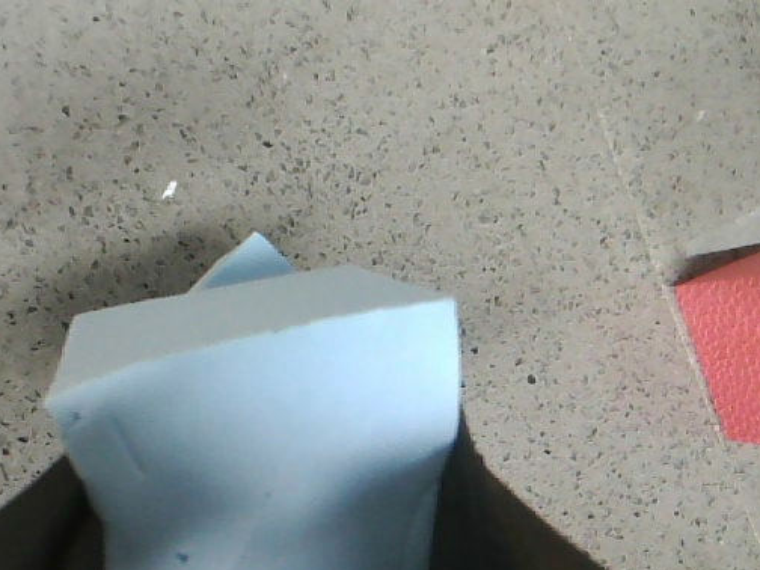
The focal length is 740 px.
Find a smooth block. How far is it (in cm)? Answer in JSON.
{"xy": [261, 429], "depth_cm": 10.2}
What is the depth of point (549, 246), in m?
0.258
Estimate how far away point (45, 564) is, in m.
0.083
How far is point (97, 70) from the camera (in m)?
0.222
